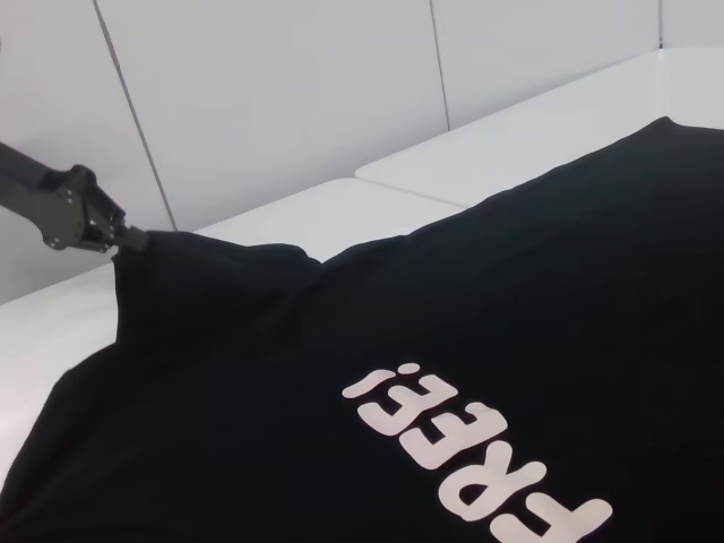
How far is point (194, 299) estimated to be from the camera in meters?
0.541

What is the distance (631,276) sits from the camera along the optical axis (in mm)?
469

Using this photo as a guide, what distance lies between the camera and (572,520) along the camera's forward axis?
0.291 meters

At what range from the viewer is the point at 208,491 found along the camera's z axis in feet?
1.171

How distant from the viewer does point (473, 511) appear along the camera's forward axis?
12.08 inches

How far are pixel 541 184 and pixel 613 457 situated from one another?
1.266 feet

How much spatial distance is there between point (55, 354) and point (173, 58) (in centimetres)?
36.9

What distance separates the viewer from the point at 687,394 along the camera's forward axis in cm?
35.0

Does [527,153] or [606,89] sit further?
[606,89]

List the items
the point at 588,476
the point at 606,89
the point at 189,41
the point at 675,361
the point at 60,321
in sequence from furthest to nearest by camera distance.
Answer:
the point at 606,89 > the point at 189,41 > the point at 60,321 > the point at 675,361 > the point at 588,476

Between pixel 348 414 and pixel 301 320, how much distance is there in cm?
12.5

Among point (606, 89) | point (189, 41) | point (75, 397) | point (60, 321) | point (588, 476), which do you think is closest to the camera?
point (588, 476)

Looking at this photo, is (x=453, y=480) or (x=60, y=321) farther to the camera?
(x=60, y=321)

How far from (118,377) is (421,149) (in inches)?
20.35

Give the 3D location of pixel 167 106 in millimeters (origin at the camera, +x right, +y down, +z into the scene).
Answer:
(-225, -187, 776)

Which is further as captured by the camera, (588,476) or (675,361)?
(675,361)

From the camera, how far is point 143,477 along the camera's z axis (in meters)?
0.378

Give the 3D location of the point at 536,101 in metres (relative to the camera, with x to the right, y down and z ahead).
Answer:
(0.237, -0.243, 0.972)

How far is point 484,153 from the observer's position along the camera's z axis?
2.623ft

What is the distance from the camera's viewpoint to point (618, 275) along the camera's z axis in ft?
1.556

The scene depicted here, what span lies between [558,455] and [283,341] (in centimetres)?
21.8

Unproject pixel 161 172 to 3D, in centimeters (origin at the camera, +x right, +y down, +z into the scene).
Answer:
(-23.9, -11.7, 79.5)

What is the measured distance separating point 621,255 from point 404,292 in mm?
159
